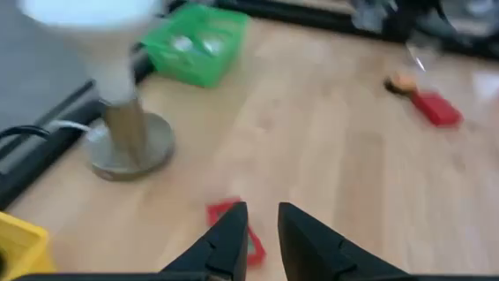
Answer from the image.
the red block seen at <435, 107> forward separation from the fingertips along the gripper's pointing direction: 11.4 inches
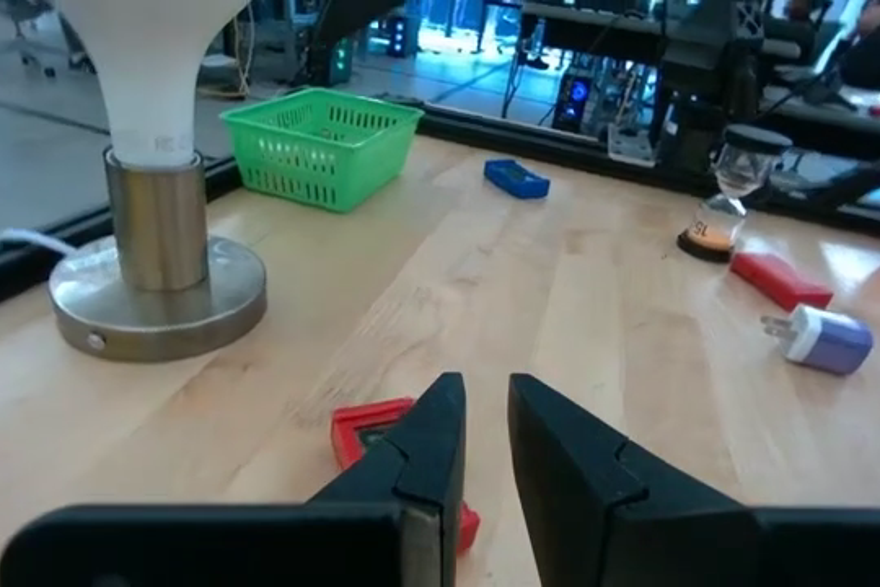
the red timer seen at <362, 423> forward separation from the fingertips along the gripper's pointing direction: 3.1 inches
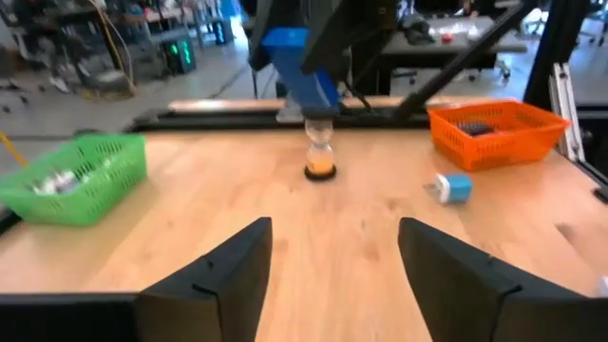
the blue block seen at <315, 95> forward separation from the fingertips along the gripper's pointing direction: 4.9 inches
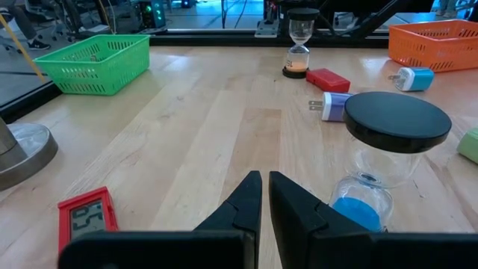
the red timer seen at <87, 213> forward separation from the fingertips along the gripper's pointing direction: 2.1 inches
